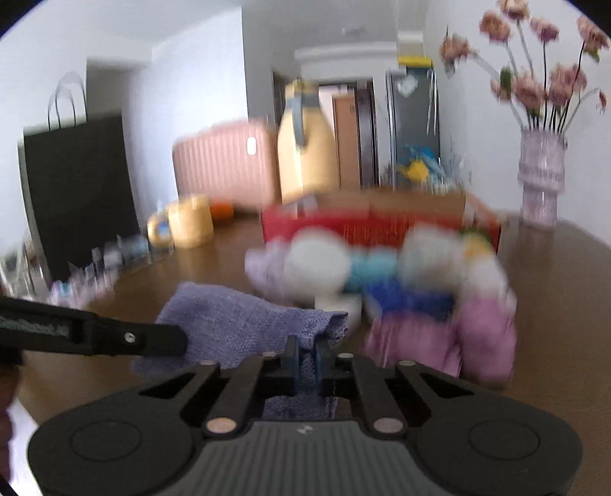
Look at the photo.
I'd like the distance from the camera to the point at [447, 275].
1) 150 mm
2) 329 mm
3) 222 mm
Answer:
3)
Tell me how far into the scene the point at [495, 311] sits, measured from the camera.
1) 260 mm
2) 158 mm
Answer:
2)
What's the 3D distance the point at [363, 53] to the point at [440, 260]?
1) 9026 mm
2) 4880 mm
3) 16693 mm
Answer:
2)
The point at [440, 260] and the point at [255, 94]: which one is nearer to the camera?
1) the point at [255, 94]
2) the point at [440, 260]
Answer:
2)
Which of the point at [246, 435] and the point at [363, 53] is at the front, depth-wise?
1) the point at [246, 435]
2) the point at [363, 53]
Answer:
1)
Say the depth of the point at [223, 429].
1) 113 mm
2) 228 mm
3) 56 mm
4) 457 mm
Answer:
3)
